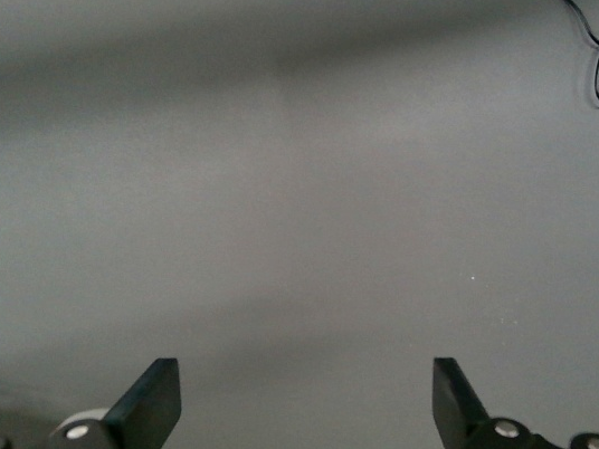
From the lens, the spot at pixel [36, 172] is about 60 cm away.
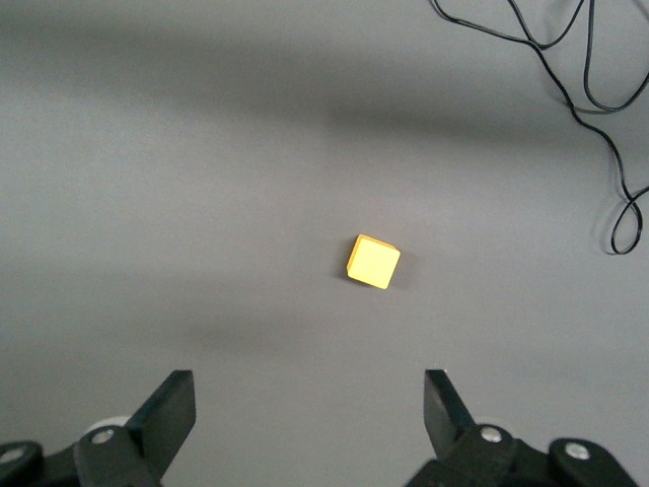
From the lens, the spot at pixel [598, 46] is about 49 cm away.
